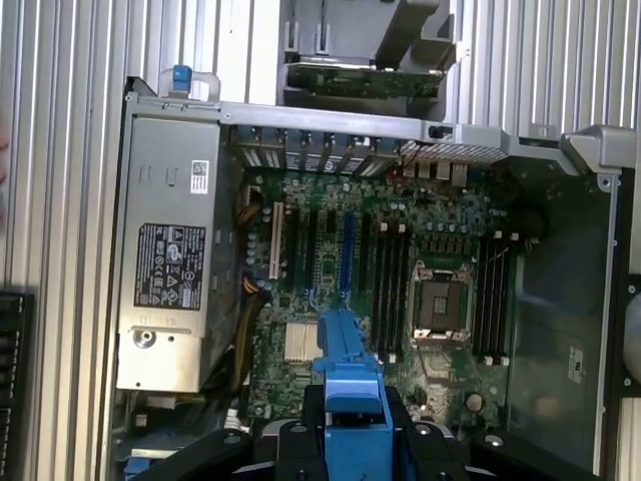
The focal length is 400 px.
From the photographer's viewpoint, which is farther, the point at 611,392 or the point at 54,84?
the point at 54,84

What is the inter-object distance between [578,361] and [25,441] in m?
0.605

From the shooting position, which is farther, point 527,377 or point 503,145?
point 527,377

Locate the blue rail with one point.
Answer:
(353, 366)

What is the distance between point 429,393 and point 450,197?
0.770ft

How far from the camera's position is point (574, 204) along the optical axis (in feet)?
1.235

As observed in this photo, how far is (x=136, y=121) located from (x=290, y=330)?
263mm

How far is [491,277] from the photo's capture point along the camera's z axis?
1.546 feet

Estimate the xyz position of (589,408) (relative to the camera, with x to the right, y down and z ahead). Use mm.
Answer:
(239, 145, 345)

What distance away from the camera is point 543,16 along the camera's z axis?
1.627ft

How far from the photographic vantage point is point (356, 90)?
441 mm

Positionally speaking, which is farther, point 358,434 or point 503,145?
point 503,145

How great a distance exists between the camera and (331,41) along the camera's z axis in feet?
1.532

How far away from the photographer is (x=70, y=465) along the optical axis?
462mm

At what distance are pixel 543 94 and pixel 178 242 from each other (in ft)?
1.560

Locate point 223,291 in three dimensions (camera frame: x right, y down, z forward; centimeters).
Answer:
(-8.9, 4.3, 36.5)

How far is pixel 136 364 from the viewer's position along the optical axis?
0.989 feet

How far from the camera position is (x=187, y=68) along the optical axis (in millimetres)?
305
